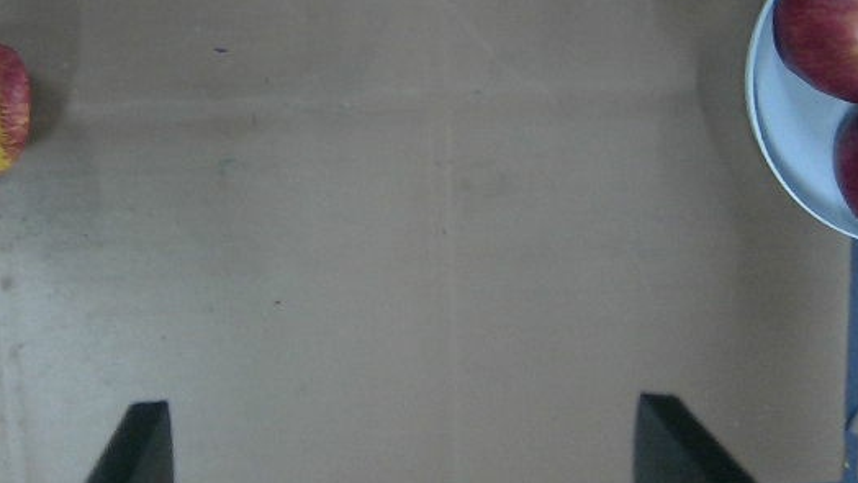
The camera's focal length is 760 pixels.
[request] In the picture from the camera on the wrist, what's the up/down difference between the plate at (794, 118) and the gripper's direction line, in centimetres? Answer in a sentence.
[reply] Go 4.8 centimetres up.
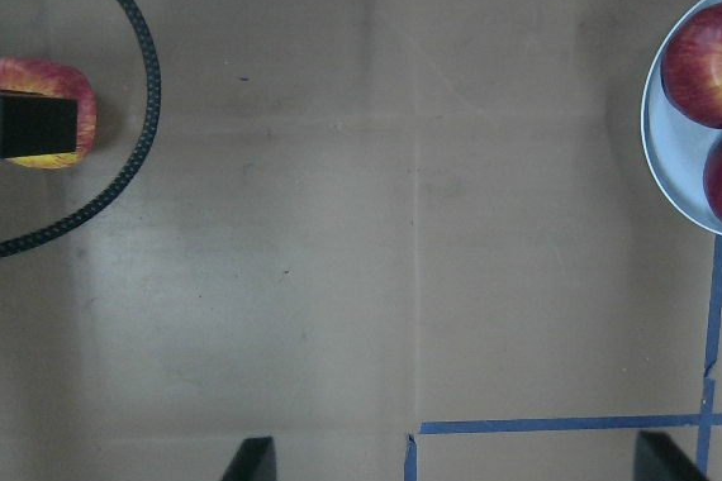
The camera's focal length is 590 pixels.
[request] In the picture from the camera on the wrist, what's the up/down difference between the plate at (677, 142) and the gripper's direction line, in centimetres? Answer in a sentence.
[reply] Go 10.2 centimetres up.
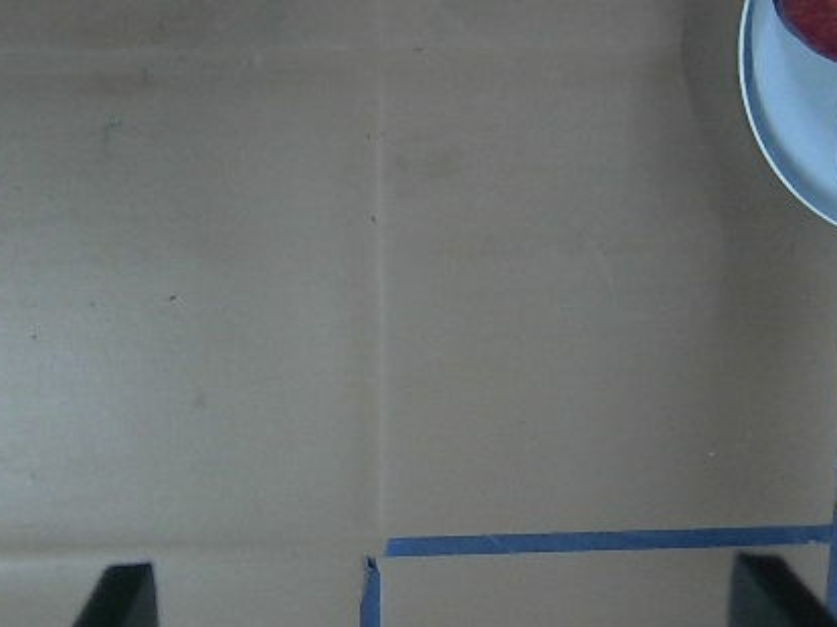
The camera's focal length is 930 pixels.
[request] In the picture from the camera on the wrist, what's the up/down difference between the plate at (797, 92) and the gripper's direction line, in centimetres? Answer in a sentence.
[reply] Go 10.2 centimetres up.
